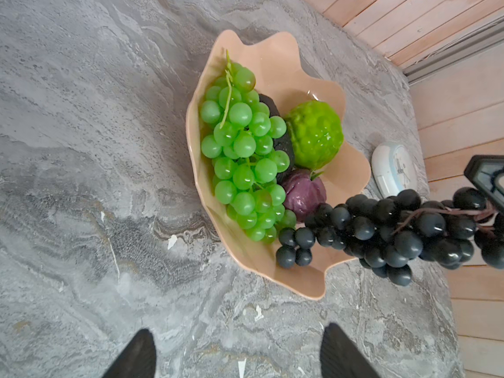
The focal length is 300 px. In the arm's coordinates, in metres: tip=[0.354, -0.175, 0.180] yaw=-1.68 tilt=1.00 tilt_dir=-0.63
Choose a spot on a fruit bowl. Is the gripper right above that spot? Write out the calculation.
Fruit bowl: pixel (271, 57)
Spot straight below the gripper: (102, 309)
Gap right in the picture ≈ 0.119 m
Gap up in the picture ≈ 0.224 m
Picture right, in the arm's axes = (cos(yaw), sin(yaw)) = (cos(-1.68), sin(-1.68)) = (-0.109, -0.994)
Picture up, in the arm's axes = (-sin(yaw), cos(yaw)) = (0.994, -0.109)
Move = gap right × picture right + gap up × picture up = 0.119 × (-0.109, -0.994) + 0.224 × (0.994, -0.109) = (0.210, -0.143) m
Goal = tip + move = (0.354, -0.175) + (0.210, -0.143) = (0.564, -0.318) m
Distance to move = √(0.210² + (-0.143)²) = 0.254 m
Lined up (within 0.02 m)? 0.254 ≥ 0.02, so no
